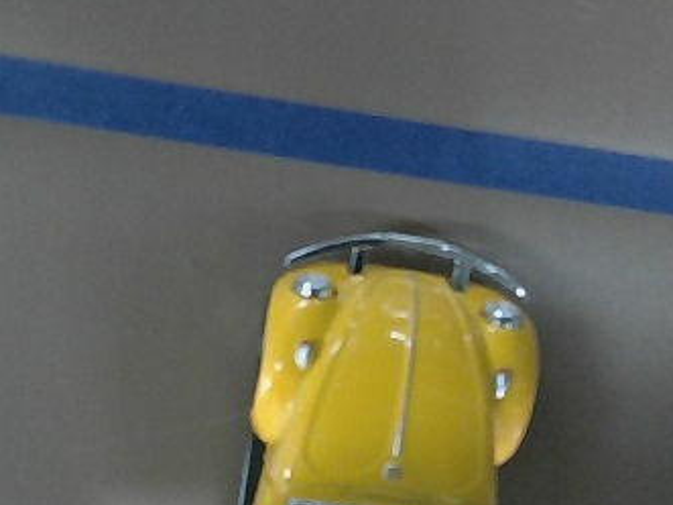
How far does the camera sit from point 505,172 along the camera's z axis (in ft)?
0.584

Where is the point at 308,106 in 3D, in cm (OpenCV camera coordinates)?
(-0.5, -2.6, 17.4)

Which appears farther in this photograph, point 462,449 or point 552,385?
point 552,385

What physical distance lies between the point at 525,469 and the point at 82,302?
0.303ft

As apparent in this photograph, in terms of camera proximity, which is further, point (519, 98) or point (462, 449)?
point (519, 98)

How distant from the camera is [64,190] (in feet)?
0.567

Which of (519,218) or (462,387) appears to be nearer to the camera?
(462,387)

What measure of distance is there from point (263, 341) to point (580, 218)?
0.213ft

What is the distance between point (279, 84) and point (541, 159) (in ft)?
0.166

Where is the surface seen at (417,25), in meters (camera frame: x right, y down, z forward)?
(0.015, -0.041, 0.174)

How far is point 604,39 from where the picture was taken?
0.176 metres

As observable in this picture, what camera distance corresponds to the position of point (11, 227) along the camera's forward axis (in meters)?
0.173

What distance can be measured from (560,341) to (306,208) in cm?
5.6

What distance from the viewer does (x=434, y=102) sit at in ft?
0.576

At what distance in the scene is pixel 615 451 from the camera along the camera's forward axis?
186 mm

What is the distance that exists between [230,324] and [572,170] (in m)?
0.071

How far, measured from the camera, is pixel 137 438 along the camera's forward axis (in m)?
0.180

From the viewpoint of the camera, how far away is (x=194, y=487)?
0.182 meters

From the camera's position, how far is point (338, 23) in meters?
0.173

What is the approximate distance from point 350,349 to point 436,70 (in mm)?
55

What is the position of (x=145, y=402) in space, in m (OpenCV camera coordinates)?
(-0.037, 0.029, 0.179)
